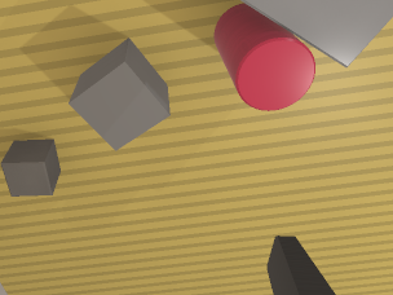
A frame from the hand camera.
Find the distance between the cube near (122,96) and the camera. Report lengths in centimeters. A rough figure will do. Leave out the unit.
22
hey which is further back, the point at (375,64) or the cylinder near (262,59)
point at (375,64)
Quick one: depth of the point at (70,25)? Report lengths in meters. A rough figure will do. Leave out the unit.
0.23
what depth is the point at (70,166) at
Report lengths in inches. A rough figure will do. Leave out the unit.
12
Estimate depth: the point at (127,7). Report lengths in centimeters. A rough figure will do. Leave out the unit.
23
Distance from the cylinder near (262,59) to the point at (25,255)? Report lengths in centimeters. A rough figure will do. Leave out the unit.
32
